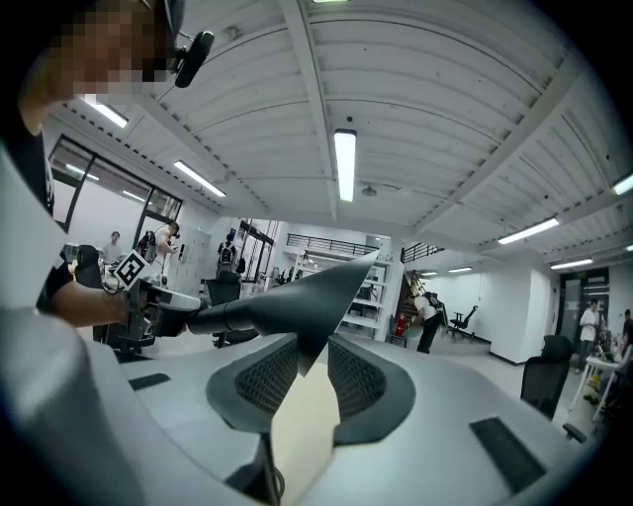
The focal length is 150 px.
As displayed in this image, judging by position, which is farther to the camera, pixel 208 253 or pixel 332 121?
pixel 208 253

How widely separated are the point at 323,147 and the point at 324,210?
84.22 inches

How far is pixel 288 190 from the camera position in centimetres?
290.6

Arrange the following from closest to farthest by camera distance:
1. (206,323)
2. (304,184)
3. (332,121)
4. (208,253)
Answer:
(206,323) < (332,121) < (304,184) < (208,253)

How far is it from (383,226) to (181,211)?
17.515ft

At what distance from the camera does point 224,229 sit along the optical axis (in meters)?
4.950

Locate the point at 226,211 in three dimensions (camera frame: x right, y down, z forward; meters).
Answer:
(-2.891, -1.522, 4.439)

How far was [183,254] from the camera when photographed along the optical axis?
3.148 meters

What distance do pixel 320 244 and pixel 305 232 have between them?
0.992 m

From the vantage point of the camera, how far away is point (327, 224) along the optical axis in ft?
12.268

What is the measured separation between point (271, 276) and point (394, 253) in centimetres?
592.5

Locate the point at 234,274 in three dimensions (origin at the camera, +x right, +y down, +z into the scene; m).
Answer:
(-1.143, 0.239, 2.034)

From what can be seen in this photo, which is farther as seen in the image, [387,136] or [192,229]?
[192,229]

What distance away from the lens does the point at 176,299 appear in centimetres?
19.0

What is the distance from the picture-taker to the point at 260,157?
2.015 meters

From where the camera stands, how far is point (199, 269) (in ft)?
12.316

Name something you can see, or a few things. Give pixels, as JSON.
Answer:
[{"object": "cone", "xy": [317, 295]}]

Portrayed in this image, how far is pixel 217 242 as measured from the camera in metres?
4.704
